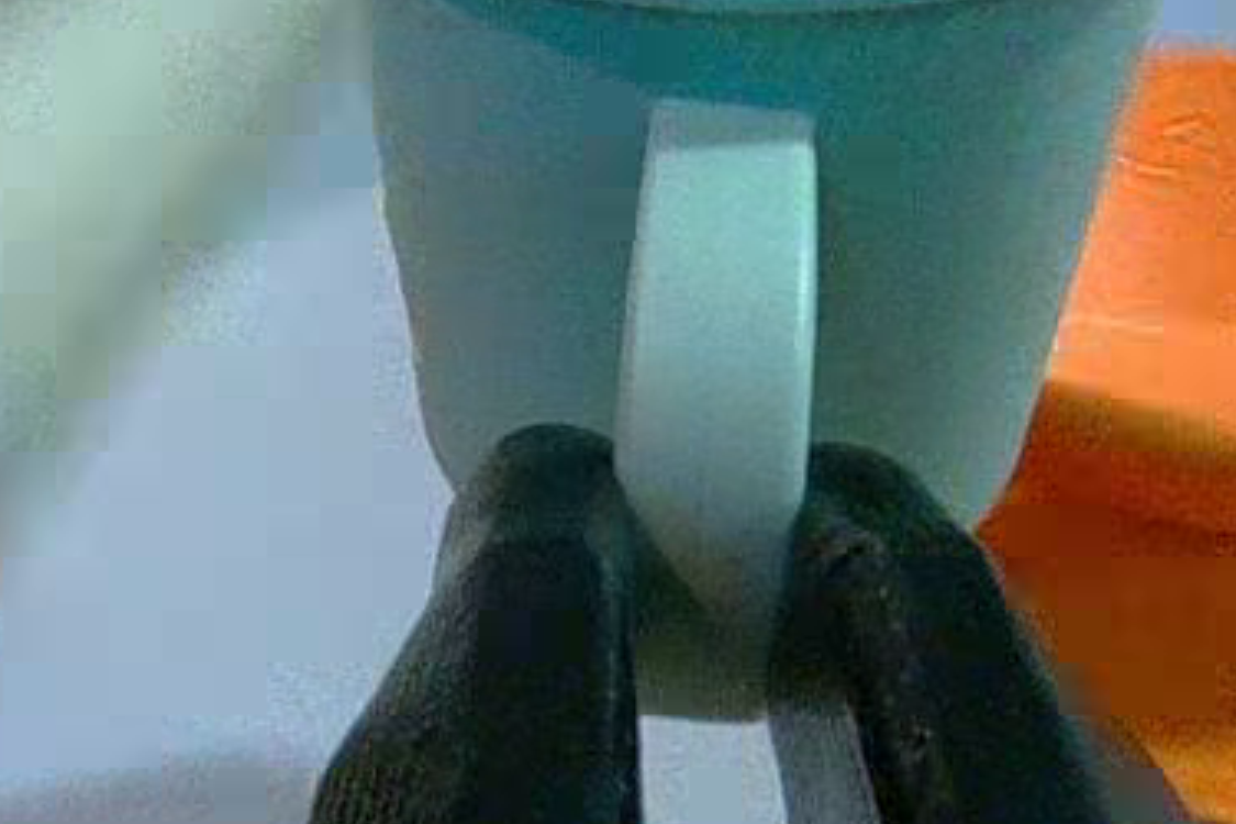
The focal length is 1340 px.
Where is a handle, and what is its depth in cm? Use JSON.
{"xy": [710, 433], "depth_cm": 8.4}
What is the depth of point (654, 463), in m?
0.084
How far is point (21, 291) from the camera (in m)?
0.413
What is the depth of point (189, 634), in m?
0.301
